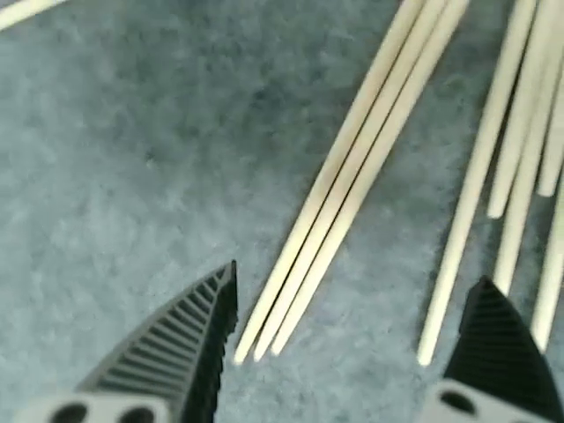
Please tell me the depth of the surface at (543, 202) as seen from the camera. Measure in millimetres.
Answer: 131 mm
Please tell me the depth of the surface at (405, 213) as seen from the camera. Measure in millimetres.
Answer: 140 mm
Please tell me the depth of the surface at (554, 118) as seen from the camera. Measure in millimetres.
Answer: 120 mm
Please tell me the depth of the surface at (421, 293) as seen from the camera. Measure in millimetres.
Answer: 151 mm
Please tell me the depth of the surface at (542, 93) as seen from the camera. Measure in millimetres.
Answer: 119 mm
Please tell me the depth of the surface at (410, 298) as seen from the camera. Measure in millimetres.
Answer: 152 mm
